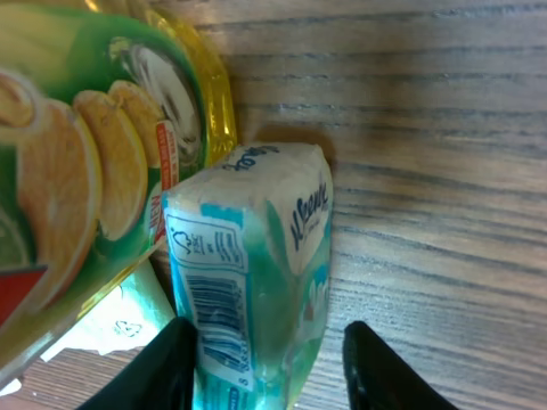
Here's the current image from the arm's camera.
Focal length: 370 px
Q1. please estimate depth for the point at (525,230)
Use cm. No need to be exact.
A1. Approximately 11 centimetres

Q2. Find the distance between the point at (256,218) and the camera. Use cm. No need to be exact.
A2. Approximately 7 centimetres

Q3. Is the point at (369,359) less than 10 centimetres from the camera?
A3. Yes

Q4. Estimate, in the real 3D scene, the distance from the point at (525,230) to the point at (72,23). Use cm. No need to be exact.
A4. Approximately 12 centimetres

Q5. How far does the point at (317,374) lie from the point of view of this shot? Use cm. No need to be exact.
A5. Approximately 15 centimetres

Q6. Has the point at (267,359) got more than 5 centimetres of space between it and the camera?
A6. Yes

